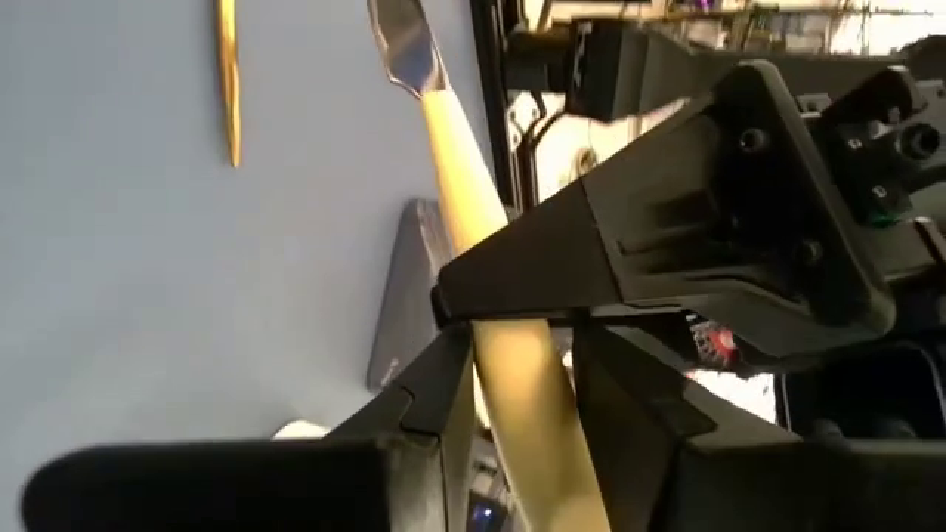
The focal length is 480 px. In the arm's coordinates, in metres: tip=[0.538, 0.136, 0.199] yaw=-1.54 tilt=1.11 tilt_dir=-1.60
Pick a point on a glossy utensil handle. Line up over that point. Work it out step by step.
Glossy utensil handle: pixel (523, 379)
Spot straight below the gripper: (52, 221)
Offset right in the image ≈ -0.010 m, ignoring height (the point only appears right of the landing spot because of the viewpoint)
Offset up in the image ≈ -0.001 m
Image right, in the arm's axes = (cos(yaw), sin(yaw)) = (cos(-1.54), sin(-1.54)) = (0.031, -1.000)
Image up, in the arm's axes = (-sin(yaw), cos(yaw)) = (1.000, 0.031)
Move = offset right × image right + offset up × image up = -0.010 × (0.031, -1.000) + (-0.001) × (1.000, 0.031) = (-0.001, 0.010) m
New position = tip + move = (0.538, 0.136) + (-0.001, 0.010) = (0.537, 0.146) m
Distance to move = √((-0.001)² + 0.010²) = 0.010 m
Already lined up (within 0.02 m)? 0.010 < 0.02, so yes
